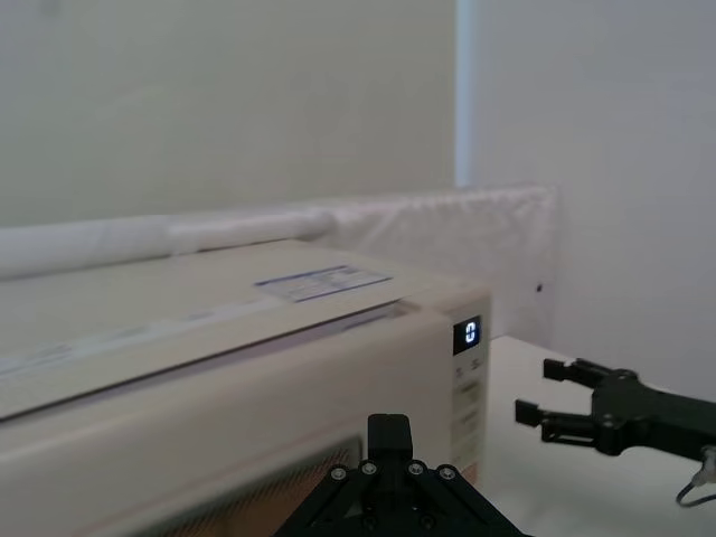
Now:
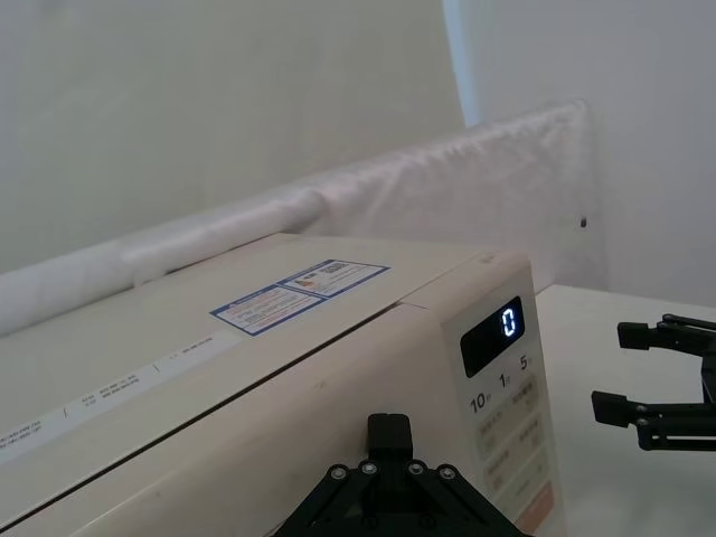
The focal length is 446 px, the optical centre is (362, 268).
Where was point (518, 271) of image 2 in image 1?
[483, 298]
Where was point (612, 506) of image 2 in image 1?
[518, 505]
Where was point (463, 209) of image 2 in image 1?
[442, 254]
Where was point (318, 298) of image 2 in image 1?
[340, 288]
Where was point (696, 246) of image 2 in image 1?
[625, 326]
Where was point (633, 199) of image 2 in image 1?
[583, 277]
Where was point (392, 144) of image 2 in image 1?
[392, 186]
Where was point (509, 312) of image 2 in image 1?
[472, 325]
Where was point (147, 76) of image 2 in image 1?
[208, 87]
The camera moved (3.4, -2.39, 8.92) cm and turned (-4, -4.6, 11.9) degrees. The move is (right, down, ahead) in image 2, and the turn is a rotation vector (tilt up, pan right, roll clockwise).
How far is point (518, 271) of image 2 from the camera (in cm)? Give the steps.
Match in image 1: (483, 298)
Lens distortion: small
Without the rotation = (483, 298) rotated by (4, 4.6, -11.9) degrees = (523, 237)
Disparity in y = 237 - 271 = -34 px
Pixels from centre = 237 - 268 = -31 px
Depth = (focal length * move down - pixels from centre * move ahead) / disparity = (446 * (-2.39) - (-31) * 8.92) / (-34) = (-1065.94 - (-276.52)) / (-34) = -789.42 / (-34) = 23.2 cm
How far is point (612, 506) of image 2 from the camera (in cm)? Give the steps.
Match in image 1: (518, 505)
Lens distortion: small
Without the rotation = (518, 505) rotated by (4, 4.6, -11.9) degrees = (597, 434)
Disparity in y = 434 - 506 = -72 px
Pixels from centre = 434 - 268 = 166 px
Depth = (focal length * move down - pixels from centre * move ahead) / disparity = (446 * (-2.39) - 166 * 8.92) / (-72) = (-1065.94 - 1480.72) / (-72) = -2546.66 / (-72) = 35.4 cm
